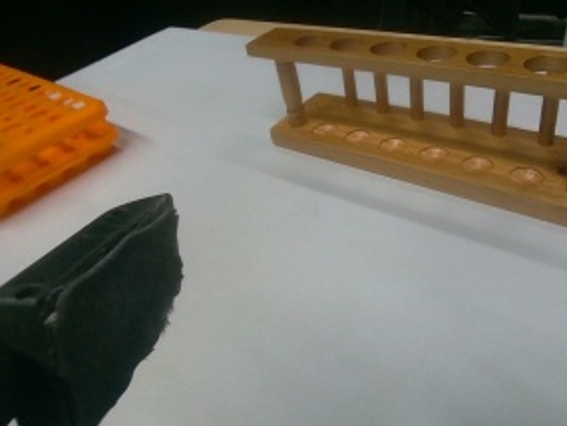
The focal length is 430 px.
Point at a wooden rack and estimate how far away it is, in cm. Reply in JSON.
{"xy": [542, 174], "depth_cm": 25.8}
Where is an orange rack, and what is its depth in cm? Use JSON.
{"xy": [20, 132], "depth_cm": 33.9}
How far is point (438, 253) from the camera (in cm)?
24.0
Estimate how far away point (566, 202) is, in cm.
23.7
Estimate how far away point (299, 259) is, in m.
0.252
